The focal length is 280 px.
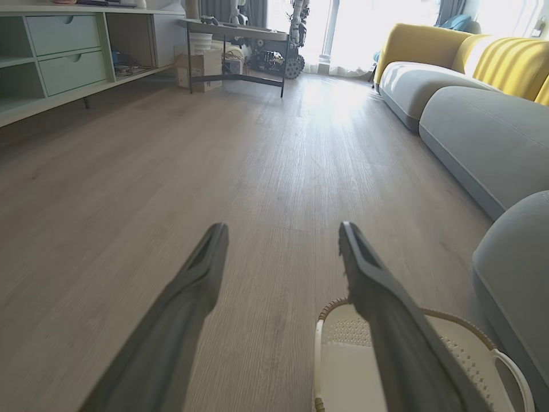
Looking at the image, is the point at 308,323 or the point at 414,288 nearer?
the point at 308,323

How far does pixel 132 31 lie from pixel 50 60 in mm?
880

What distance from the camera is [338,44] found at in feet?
11.909

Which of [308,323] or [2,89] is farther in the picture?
[2,89]

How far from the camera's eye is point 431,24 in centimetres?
331.7

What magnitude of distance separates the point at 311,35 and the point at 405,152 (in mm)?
2884

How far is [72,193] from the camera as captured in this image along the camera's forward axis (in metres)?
0.965

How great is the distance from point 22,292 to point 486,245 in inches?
41.86

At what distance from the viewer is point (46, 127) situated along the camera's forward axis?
4.673ft

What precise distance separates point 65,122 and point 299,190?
1326mm

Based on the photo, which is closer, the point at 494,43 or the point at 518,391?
the point at 518,391

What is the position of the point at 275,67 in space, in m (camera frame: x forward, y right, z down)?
(3.283, 0.007, -1.655)

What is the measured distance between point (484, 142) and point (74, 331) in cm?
141.2

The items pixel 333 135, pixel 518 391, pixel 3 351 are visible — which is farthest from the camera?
pixel 333 135

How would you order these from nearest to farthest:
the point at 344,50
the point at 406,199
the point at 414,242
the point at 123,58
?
the point at 414,242 → the point at 406,199 → the point at 123,58 → the point at 344,50

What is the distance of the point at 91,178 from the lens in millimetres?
1059

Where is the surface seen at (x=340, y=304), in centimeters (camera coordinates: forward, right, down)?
(48.6, 11.5, 17.2)

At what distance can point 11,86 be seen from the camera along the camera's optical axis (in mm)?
1179

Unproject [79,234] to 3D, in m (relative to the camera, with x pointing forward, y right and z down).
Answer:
(0.805, -0.548, 0.079)

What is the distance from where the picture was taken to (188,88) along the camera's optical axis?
230.1 cm

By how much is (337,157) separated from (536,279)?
1.024 metres

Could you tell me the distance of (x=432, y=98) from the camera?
1557 mm

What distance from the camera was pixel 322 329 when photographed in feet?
1.503
